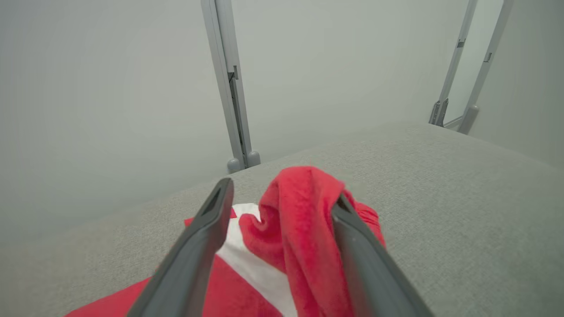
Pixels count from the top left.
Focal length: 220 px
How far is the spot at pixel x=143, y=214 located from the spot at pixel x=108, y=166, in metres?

About 0.294 metres, straight-line.

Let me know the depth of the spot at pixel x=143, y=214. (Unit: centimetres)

Maybe 30.1 centimetres.

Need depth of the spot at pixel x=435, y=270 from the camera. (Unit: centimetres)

Somewhere near 22.0 centimetres.

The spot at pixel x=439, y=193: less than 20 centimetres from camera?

nope

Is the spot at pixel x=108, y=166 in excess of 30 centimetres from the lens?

yep

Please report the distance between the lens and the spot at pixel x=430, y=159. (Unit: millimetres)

It's roughly 416 millimetres from the lens.

